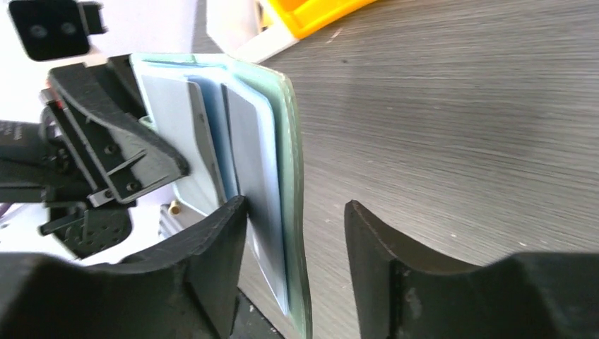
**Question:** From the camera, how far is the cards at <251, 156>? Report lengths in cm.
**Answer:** Approximately 12.5 centimeters.

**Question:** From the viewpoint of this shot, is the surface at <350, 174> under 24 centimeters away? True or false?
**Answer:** False

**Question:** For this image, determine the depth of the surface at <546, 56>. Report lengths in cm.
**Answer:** It's 19.3 centimeters away.

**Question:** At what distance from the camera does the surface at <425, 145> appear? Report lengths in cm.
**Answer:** Looks like 25.4 centimeters.

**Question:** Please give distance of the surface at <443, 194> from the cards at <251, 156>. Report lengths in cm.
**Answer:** My estimate is 17.9 centimeters.

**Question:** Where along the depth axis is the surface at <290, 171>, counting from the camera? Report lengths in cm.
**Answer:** Estimated at 10.3 centimeters.

